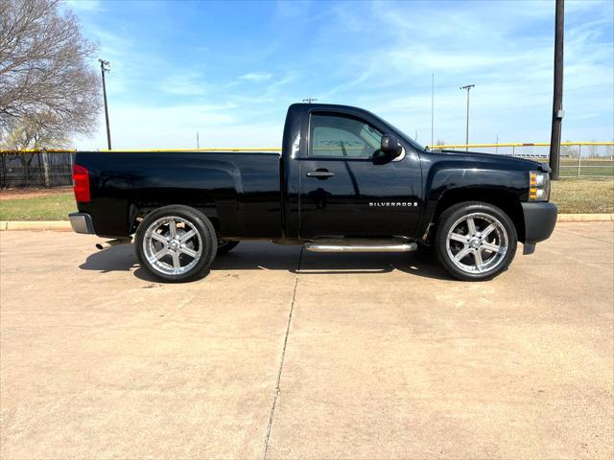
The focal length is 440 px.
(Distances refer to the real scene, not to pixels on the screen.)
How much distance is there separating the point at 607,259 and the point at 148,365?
5842 millimetres

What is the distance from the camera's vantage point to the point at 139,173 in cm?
485

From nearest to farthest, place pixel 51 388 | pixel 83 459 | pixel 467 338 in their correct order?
pixel 83 459
pixel 51 388
pixel 467 338

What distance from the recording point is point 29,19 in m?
17.8

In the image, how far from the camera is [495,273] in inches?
194

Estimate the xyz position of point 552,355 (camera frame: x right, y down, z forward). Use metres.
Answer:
(1.75, 0.89, 3.13)

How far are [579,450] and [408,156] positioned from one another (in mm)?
3277

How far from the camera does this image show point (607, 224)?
28.9ft

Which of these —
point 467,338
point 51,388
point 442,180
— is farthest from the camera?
point 442,180

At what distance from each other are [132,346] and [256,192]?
6.93 feet

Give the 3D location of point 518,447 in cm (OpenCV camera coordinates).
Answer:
(105, 108, 218)

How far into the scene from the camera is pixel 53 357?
3.17 meters

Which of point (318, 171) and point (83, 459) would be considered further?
point (318, 171)

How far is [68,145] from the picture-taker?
33344 mm

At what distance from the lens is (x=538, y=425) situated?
2.34 m

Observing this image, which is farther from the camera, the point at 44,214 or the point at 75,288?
the point at 44,214

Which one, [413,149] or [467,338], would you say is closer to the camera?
[467,338]

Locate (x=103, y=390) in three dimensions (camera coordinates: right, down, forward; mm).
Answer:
(-1263, 996, 2729)

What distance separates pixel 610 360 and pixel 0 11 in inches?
866

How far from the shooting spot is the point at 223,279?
518 centimetres

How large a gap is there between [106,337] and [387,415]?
231 cm

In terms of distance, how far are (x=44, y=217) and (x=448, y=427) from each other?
9.91m

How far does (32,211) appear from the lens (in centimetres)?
1079
